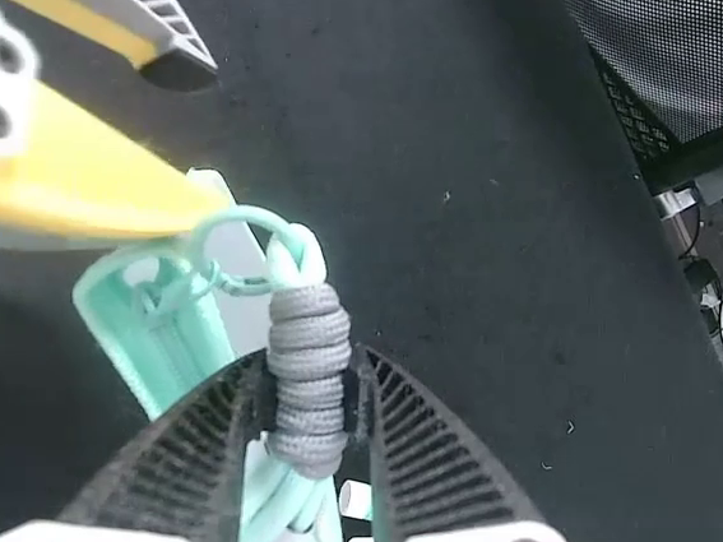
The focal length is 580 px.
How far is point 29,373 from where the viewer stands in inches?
11.84

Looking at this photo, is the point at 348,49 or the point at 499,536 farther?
the point at 348,49

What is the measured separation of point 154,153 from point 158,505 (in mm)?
303

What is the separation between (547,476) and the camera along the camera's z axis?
1.330ft

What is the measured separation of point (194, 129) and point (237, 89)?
0.043 metres

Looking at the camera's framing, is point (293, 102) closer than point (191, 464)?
No

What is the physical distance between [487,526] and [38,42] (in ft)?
1.231

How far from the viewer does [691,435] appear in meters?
0.462

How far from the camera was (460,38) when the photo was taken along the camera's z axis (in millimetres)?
468

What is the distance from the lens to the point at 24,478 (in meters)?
0.290

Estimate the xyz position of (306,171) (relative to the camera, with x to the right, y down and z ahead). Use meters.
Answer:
(-0.037, -0.067, 0.390)

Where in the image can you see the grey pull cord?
(307,322)

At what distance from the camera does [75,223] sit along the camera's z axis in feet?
0.320

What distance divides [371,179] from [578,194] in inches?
7.16

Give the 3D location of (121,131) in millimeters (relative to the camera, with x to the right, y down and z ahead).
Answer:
(-145, -84, 348)

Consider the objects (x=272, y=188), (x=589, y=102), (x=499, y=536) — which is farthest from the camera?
(x=589, y=102)

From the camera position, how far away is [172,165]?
35.2cm

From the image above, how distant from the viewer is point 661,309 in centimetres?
48.1
